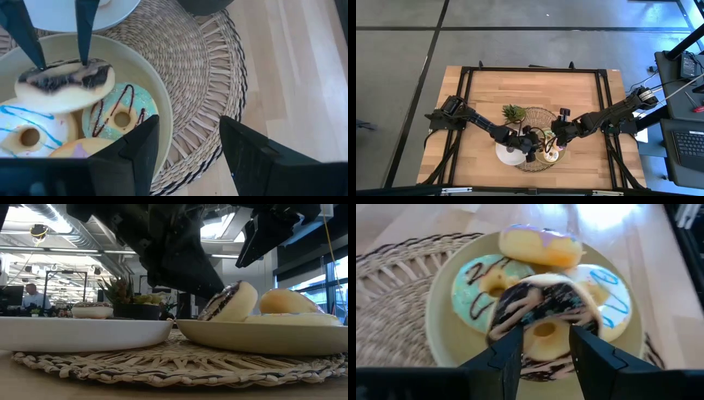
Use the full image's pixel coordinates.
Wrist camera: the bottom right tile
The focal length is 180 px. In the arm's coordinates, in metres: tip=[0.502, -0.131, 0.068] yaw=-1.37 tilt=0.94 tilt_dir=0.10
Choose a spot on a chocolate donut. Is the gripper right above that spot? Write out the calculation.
Chocolate donut: pixel (544, 315)
Where the gripper would land: (542, 345)
Error right in the image ≈ -0.003 m
Error up in the image ≈ 0.009 m
Image right, in the arm's axes = (cos(yaw), sin(yaw)) = (cos(-1.37), sin(-1.37)) = (0.199, -0.980)
Image up, in the arm's axes = (-sin(yaw), cos(yaw)) = (0.980, 0.199)
Move = error right * image right + error up * image up = -0.003 * (0.199, -0.980) + 0.009 * (0.980, 0.199) = (0.008, 0.005) m
New position = tip + move = (0.502, -0.131) + (0.008, 0.005) = (0.510, -0.126) m
Distance to move = sqrt(0.008^2 + 0.005^2) = 0.009 m
Lined up (within 0.02 m)? 0.009 < 0.02, so yes
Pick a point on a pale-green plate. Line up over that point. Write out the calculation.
Pale-green plate: pixel (443, 340)
Where the gripper would land: (542, 345)
Error right in the image ≈ -0.077 m
Error up in the image ≈ 0.009 m
Image right, in the arm's axes = (cos(yaw), sin(yaw)) = (cos(-1.37), sin(-1.37)) = (0.199, -0.980)
Image up, in the arm's axes = (-sin(yaw), cos(yaw)) = (0.980, 0.199)
Move = error right * image right + error up * image up = -0.077 * (0.199, -0.980) + 0.009 * (0.980, 0.199) = (-0.007, 0.077) m
New position = tip + move = (0.502, -0.131) + (-0.007, 0.077) = (0.495, -0.054) m
Distance to move = sqrt((-0.007)^2 + 0.077^2) = 0.077 m
Already lined up (within 0.02 m)? 0.077 >= 0.02, so no
